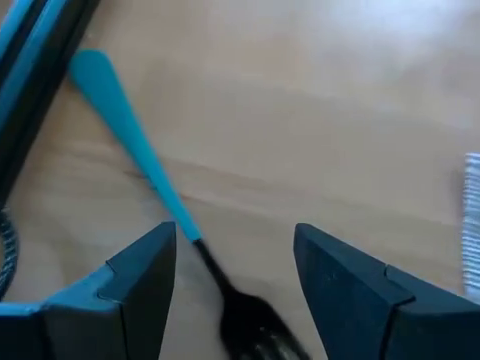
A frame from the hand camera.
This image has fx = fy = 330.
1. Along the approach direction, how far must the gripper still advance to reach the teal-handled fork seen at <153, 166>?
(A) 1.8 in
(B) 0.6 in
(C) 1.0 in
(C)
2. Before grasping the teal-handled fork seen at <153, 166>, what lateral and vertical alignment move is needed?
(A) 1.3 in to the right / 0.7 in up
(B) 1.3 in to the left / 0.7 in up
(B)
